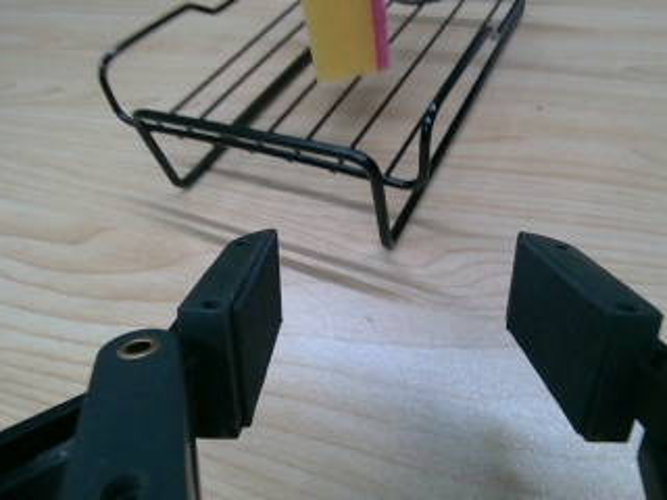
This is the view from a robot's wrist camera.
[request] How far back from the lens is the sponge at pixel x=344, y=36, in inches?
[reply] 7 in
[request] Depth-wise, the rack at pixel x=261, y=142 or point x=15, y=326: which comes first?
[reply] The rack at pixel x=261, y=142
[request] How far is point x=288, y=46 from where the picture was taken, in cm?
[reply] 29 cm
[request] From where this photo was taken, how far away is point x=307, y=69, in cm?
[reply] 27 cm
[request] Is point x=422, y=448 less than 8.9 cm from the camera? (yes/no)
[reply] No
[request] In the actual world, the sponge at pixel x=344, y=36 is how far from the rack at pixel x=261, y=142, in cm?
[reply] 6 cm
